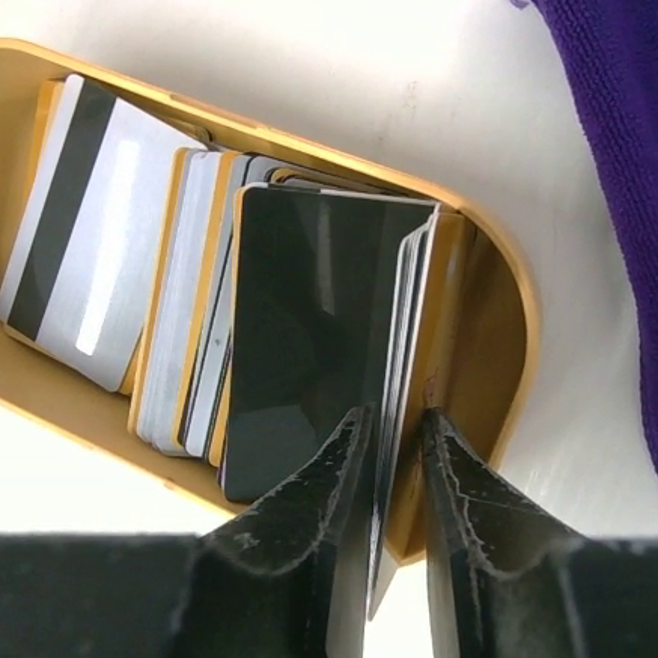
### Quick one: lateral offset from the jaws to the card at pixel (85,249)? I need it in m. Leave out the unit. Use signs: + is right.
-0.096

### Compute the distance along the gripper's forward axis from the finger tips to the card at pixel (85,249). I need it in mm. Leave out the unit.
67

